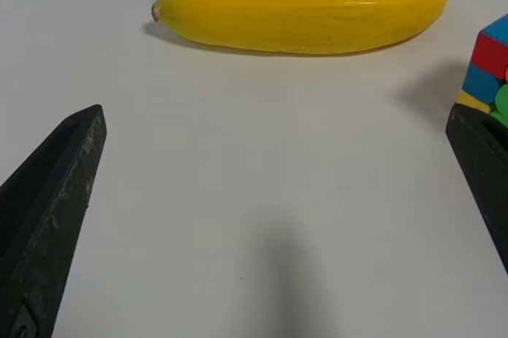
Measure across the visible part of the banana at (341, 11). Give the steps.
Actual size ~ 17.2 cm
Endpoints: (167, 26), (445, 3)
Size in the image = sqrt((445 - 167)**2 + (26 - 3)**2) = 279 px
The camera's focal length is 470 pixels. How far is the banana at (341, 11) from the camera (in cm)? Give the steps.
Distance from the camera = focal length * actual size / size in the image = 470 * 17.2 / 279 = 29.0 cm
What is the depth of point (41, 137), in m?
0.25
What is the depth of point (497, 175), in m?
0.10
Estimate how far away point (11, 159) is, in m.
0.24
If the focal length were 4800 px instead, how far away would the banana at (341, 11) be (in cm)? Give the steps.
Distance from the camera = focal length * actual size / size in the image = 4800 * 17.2 / 279 = 295.9 cm
